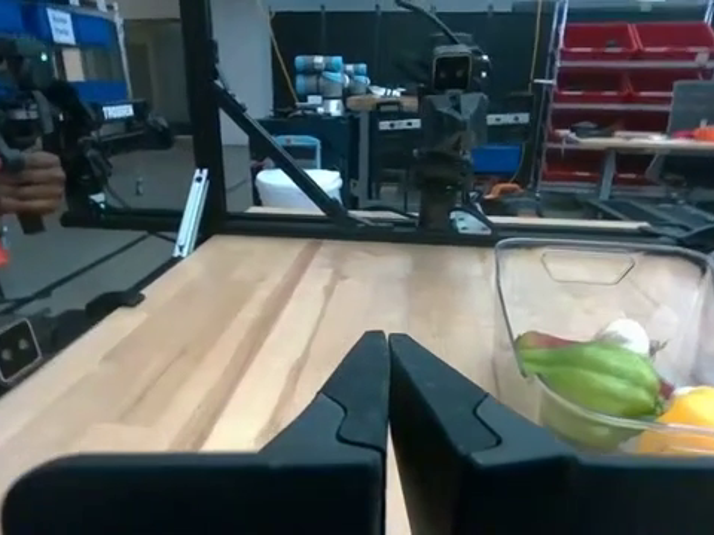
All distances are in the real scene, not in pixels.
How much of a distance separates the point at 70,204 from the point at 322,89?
94.58 inches

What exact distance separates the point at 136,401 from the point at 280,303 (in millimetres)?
202

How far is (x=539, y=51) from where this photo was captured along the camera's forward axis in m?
3.771

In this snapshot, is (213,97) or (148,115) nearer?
(213,97)

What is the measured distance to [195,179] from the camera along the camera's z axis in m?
0.761

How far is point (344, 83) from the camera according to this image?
118.20 inches

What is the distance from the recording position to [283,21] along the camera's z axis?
4198mm

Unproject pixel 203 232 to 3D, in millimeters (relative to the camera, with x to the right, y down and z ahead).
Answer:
(-252, -57, 779)

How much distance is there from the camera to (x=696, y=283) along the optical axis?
0.418 meters

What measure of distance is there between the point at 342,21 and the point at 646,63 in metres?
2.376

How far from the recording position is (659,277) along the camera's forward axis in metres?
0.426

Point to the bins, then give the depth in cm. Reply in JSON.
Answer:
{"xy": [552, 305], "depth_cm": 45.8}

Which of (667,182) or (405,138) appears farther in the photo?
(667,182)

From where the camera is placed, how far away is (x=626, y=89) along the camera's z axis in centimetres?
350.2

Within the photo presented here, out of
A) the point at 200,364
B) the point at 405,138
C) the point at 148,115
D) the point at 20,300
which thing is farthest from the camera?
the point at 20,300

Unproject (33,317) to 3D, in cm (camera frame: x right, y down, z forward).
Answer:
(-28.7, 4.4, 41.5)

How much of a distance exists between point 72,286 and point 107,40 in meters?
2.780

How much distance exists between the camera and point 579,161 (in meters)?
3.529
